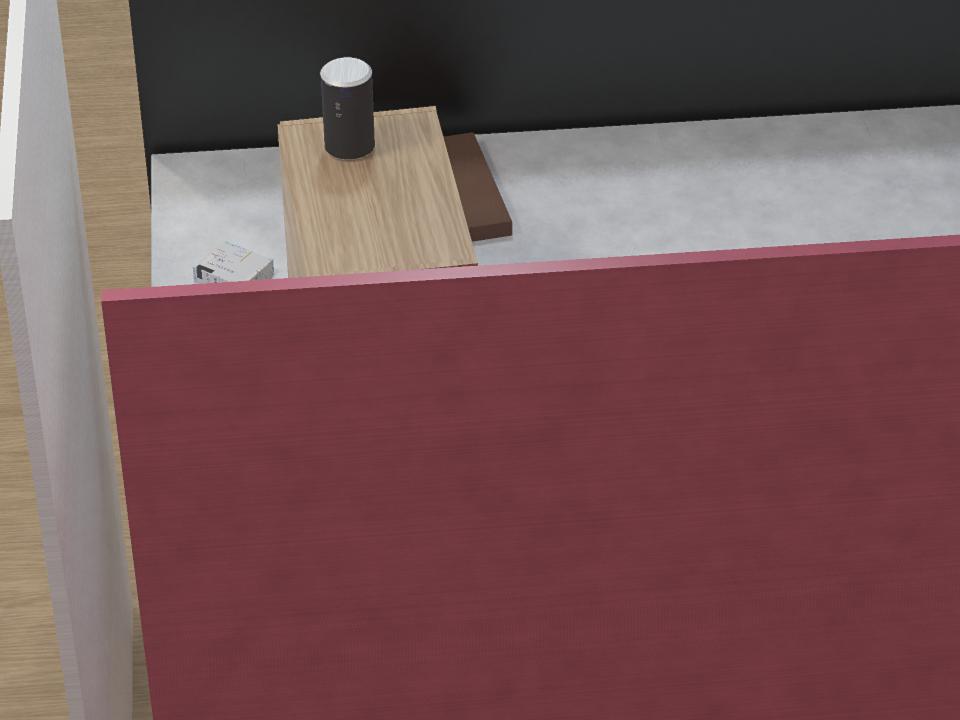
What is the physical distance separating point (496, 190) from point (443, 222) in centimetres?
51.3

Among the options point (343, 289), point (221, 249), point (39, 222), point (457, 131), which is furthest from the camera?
point (457, 131)

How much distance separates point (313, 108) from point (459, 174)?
0.841 ft

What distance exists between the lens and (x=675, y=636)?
334.0cm

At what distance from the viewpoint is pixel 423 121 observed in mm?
3601

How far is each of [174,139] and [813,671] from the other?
51.55 inches

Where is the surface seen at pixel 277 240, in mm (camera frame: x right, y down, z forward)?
(-290, -171, 3883)

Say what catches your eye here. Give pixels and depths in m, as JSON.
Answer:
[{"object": "box", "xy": [232, 265], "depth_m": 3.793}]

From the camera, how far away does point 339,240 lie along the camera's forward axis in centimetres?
339.7

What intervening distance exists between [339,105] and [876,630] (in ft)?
3.119

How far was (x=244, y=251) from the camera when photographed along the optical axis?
3818mm

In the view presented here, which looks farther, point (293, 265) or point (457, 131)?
point (457, 131)

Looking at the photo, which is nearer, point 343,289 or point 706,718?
point 343,289

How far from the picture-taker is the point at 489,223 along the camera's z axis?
3.866 meters

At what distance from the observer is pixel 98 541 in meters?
3.986

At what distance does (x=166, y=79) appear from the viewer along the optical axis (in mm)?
3987

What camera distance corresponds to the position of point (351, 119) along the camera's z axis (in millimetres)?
3486

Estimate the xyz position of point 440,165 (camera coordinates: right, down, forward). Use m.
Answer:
(-0.051, -0.253, 3.522)
